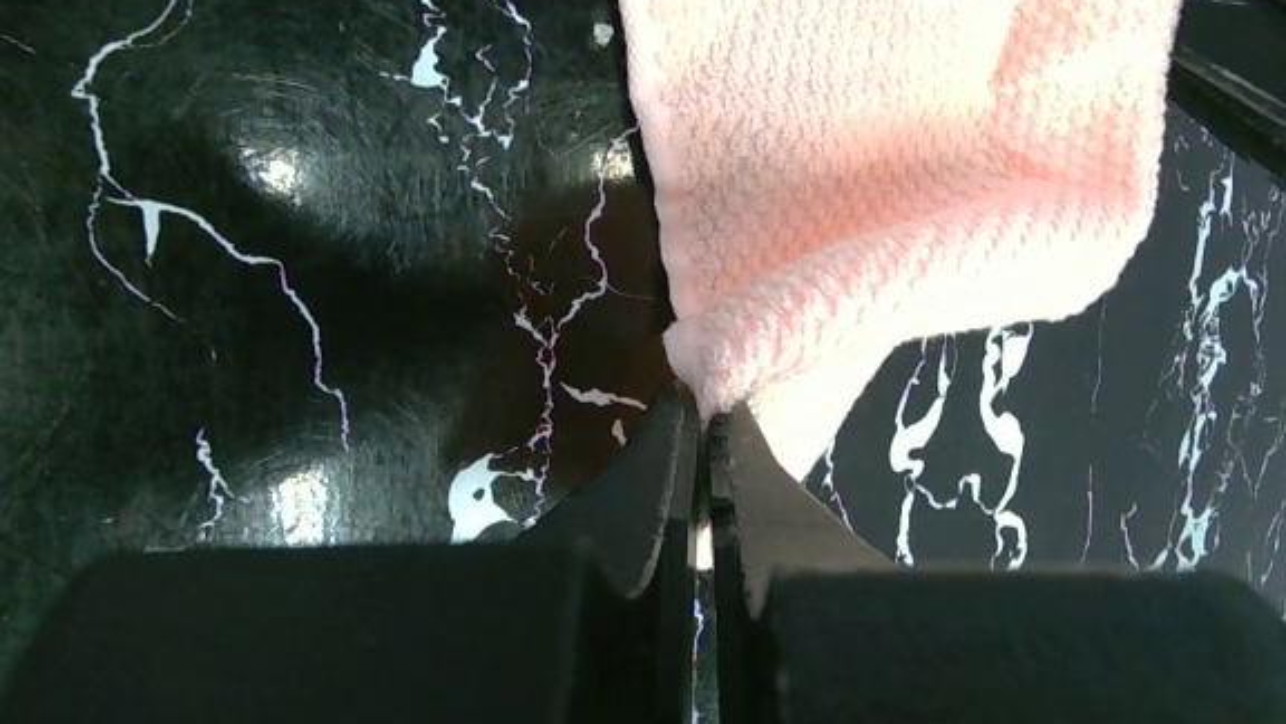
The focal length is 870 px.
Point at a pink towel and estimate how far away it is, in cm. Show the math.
Location: (894, 50)
Opposite edges: (639, 118), (1162, 118)
Apparent size = 1162 - 639 = 523 px
Real size ≈ 11.9 cm
Distance = focal length * real size / apparent size = 870 * 11.9 / 523 = 19.8 cm
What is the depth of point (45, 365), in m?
0.134
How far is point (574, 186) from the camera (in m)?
0.180
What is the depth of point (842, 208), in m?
0.194
